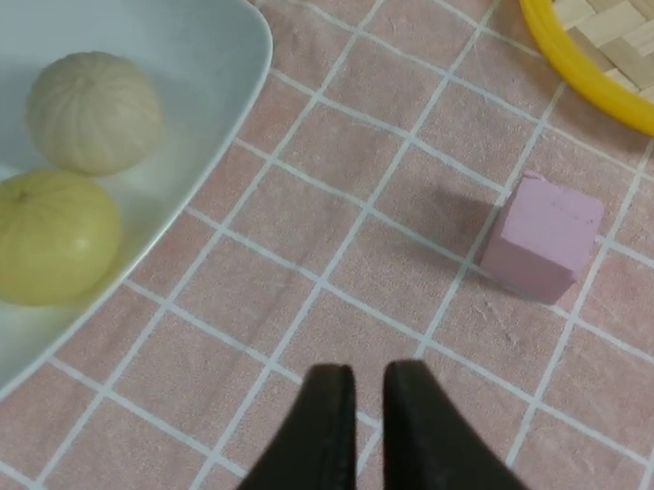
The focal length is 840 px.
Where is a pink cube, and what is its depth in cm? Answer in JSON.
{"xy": [541, 241], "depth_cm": 31.9}
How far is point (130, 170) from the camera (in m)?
0.349
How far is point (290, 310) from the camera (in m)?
0.333
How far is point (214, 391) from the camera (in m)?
0.317
